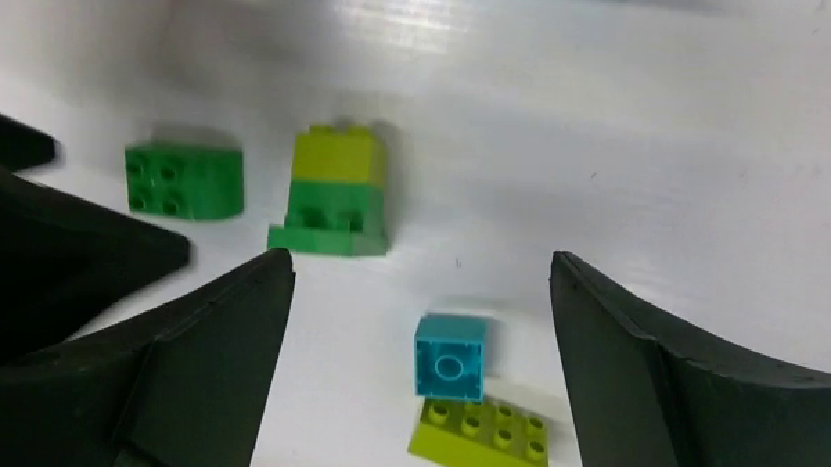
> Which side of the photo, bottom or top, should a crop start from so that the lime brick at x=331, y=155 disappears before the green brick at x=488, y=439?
Top.
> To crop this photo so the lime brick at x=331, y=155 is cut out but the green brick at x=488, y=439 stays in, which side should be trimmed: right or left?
Left.
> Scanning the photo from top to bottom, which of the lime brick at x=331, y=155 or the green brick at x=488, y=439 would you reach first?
The lime brick.
